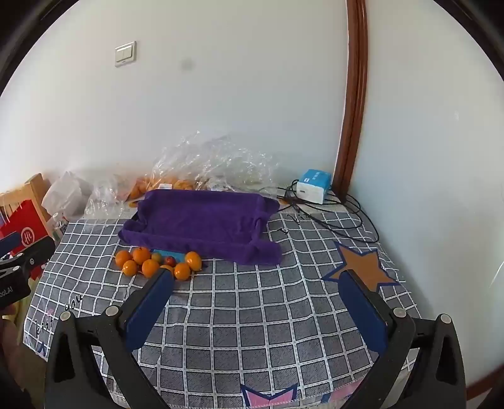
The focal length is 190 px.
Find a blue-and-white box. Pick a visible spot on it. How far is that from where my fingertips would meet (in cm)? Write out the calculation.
Where the fingertips would meet: pixel (257, 267), depth ≈ 12.9 cm
Blue-and-white box: pixel (312, 186), depth ≈ 56.4 cm
Ahead = object depth - fingertip depth = 56.4 - 12.9 = 43.5 cm
Right of the fingertips ≈ 17.0 cm
Down from the fingertips ≈ -11.8 cm
Straight-line distance = √(ahead² + right² + down²) = √(43.5² + 17.0² + (-11.8)²) = 48.2 cm
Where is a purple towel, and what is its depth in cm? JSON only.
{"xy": [219, 225], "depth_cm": 47.7}
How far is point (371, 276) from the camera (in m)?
0.350
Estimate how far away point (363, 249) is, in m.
0.423
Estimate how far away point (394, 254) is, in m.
0.441
